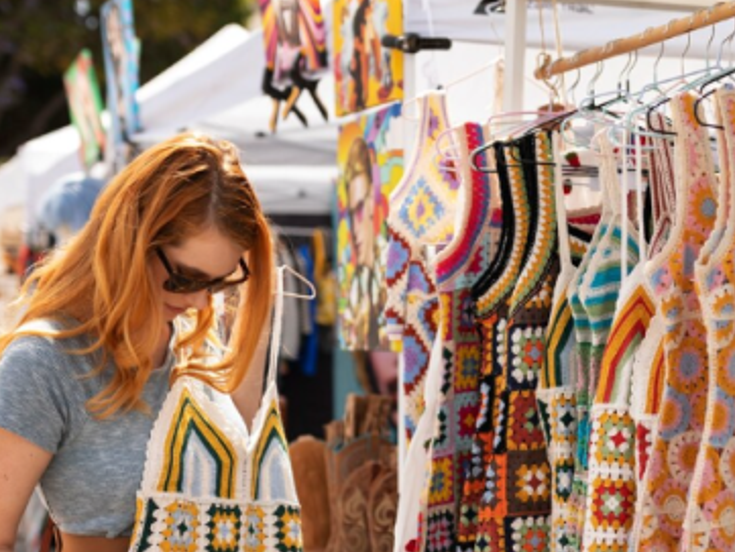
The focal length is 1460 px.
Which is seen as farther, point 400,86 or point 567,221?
point 400,86

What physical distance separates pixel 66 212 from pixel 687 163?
5137mm

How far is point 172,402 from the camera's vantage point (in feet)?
7.27

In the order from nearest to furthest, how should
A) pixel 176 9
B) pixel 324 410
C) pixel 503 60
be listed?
pixel 503 60 → pixel 324 410 → pixel 176 9

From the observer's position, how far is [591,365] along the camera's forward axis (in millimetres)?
2551

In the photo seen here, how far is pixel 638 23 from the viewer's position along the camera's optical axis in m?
4.59

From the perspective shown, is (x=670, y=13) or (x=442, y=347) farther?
(x=670, y=13)

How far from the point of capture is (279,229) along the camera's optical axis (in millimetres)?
6473

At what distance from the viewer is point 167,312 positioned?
7.71 feet

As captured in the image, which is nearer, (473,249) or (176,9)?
(473,249)

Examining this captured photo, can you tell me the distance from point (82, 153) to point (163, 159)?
6692 mm

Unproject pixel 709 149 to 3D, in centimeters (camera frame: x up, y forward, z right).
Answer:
(21, 239, 57)

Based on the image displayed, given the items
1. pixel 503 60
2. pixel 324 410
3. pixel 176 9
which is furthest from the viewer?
pixel 176 9

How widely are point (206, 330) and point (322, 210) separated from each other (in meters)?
4.78

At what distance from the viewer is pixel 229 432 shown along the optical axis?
2220mm

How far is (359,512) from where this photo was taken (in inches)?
166

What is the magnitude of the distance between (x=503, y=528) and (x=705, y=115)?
850 millimetres

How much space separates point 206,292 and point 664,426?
0.77 meters

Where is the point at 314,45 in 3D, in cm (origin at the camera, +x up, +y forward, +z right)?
(74, 480, -17)

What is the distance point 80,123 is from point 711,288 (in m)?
6.85

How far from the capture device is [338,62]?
442cm

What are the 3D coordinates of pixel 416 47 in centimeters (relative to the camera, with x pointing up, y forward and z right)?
(61, 395, 13)

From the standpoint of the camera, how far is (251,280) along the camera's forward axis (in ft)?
8.01
